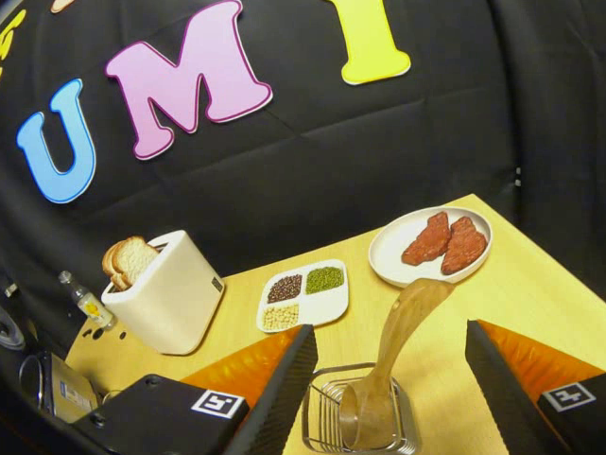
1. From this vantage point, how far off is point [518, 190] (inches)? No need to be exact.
around 28 inches
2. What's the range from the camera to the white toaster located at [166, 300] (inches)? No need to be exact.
around 18 inches
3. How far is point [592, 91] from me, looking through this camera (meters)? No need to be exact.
around 0.35 meters
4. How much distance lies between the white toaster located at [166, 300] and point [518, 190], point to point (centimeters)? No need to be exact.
around 92 centimeters
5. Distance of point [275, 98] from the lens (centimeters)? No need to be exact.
around 59 centimeters
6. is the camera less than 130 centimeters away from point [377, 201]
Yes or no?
yes
